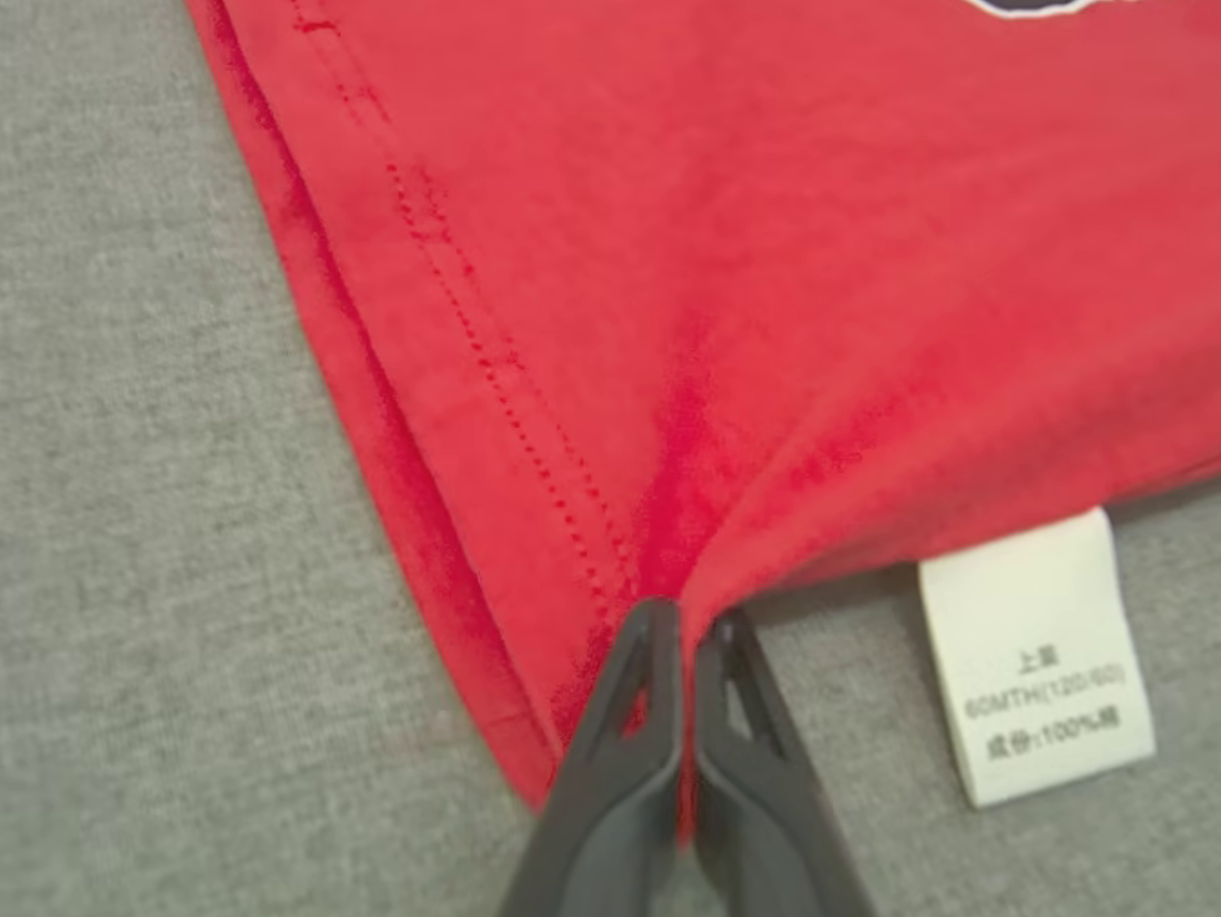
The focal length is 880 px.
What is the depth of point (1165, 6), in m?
0.179
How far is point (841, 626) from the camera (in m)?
0.113
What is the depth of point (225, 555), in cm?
10.5
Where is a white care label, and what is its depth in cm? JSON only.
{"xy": [1035, 682], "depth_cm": 10.8}
